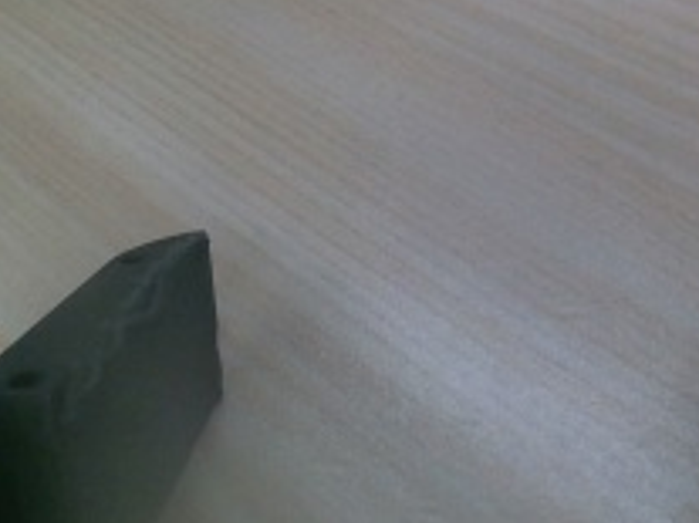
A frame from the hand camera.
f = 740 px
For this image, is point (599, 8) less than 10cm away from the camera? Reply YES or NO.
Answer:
NO
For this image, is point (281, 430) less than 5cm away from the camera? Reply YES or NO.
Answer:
NO
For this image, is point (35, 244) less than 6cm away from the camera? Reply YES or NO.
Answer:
NO
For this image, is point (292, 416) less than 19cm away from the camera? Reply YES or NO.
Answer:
YES
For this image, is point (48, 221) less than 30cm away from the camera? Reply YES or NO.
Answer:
YES
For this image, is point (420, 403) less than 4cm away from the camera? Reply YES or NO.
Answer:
NO
